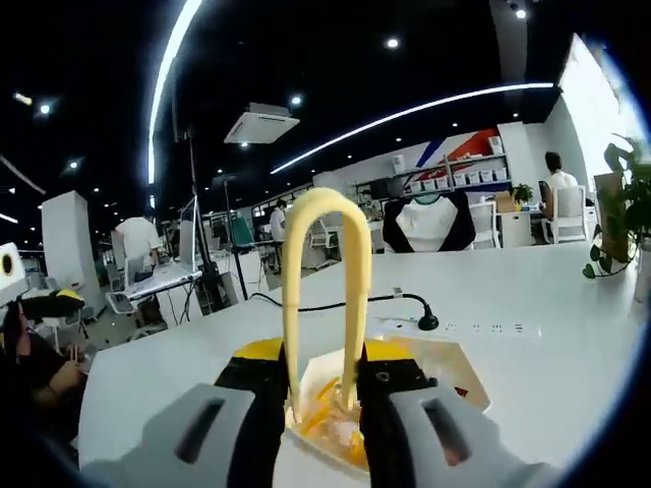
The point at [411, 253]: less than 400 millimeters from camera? no
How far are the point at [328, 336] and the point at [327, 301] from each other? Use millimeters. Around 178 millimeters.
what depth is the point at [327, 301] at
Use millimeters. 543 millimeters.
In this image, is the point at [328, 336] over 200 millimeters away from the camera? yes
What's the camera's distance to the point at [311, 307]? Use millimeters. The camera is 516 millimeters from the point at [311, 307].
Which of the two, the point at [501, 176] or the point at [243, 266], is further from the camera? That would be the point at [501, 176].
